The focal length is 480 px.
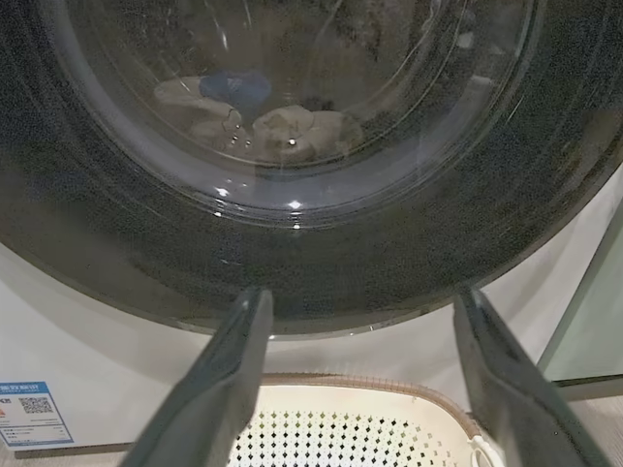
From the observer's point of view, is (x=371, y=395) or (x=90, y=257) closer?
(x=90, y=257)

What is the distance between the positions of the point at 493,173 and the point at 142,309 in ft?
0.927

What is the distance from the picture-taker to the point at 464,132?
34.2cm

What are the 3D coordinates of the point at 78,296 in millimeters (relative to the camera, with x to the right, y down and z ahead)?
(-192, 53, 411)

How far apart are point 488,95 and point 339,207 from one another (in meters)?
0.140

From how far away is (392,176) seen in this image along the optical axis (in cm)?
37.4

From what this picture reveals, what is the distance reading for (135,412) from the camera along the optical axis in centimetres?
52.1

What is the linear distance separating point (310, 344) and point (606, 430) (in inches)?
18.25

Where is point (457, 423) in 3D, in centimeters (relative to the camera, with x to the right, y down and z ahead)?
(13.9, 18.3, 44.0)

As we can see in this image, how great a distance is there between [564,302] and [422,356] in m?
0.162

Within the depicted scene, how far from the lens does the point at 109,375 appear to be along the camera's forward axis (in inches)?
18.82

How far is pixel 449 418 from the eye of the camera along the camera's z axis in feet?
1.469

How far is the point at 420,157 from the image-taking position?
1.199 ft

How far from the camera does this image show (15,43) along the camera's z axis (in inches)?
11.18

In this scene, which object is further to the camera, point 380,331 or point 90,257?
point 380,331

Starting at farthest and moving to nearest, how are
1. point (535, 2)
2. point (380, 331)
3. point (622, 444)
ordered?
point (622, 444)
point (380, 331)
point (535, 2)

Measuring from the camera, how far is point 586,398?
2.139 ft
